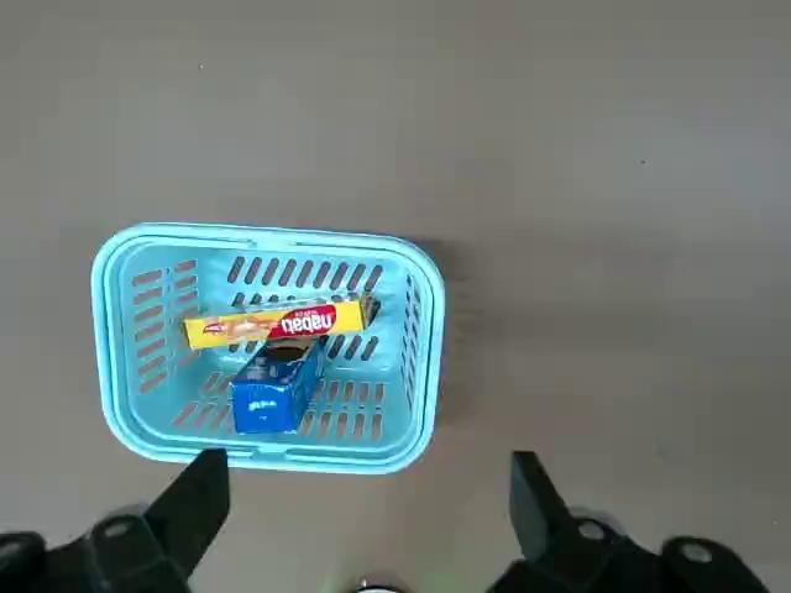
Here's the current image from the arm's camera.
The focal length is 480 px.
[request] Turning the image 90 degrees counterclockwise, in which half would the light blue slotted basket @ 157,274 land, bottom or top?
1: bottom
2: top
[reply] 1
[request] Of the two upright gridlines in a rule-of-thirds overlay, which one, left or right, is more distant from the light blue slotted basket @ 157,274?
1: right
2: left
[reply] 1
